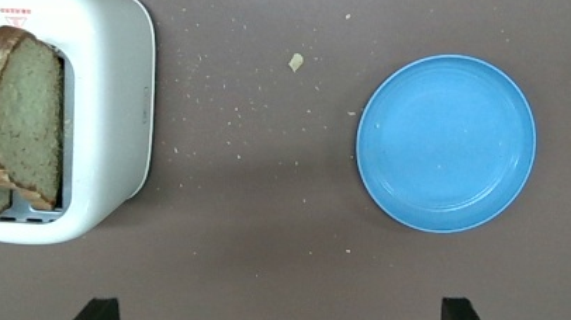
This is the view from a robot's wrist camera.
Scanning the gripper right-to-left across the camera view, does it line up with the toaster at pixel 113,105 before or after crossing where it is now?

After.

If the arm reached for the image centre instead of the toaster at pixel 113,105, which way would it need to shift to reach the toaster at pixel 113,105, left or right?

Left.

